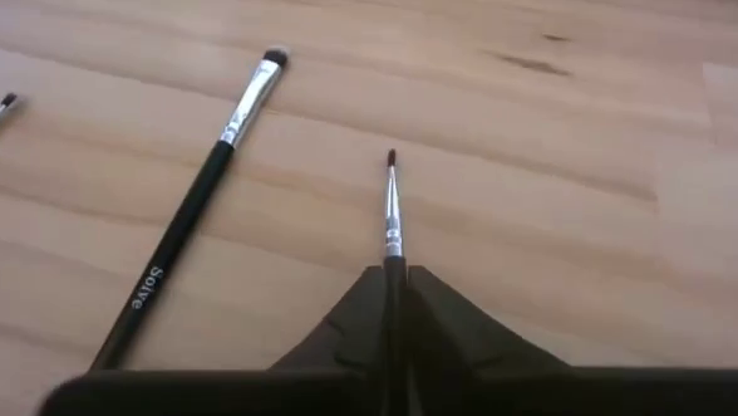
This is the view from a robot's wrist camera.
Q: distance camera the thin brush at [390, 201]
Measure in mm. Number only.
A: 110
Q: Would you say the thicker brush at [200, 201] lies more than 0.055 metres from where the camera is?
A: Yes
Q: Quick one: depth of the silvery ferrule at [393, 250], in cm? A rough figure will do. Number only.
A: 10
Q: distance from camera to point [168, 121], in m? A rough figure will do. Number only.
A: 0.12
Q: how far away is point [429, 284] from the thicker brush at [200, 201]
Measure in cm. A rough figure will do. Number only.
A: 6
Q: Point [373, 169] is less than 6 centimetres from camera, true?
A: No
